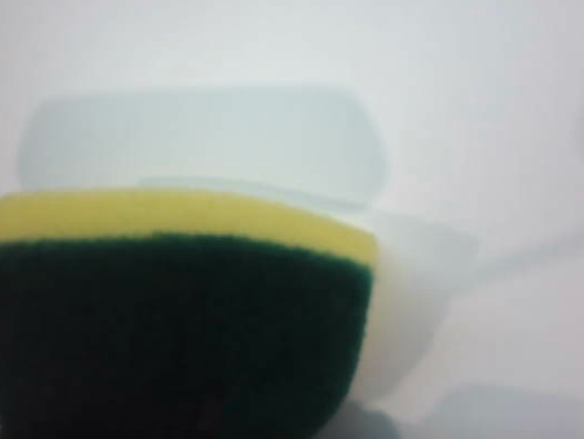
So how far away from us is the spot at pixel (23, 18) in this picture, in cm? No need to be exact.
Answer: 12 cm
In terms of depth, which comes first from the camera: the spot at pixel (25, 156) or the spot at pixel (570, 307)?
Answer: The spot at pixel (570, 307)
If I drew a straight line from the spot at pixel (334, 53) to the spot at pixel (566, 424), how long would it be, in cm? No need to be exact.
Answer: 8 cm
Give the depth of the spot at pixel (464, 209) relative to the camera. [cm] No need to be exact.
Answer: 9 cm
How far does the spot at pixel (566, 424) lie from the point of view of this shot, in cm? No need to be exact.
Answer: 9 cm
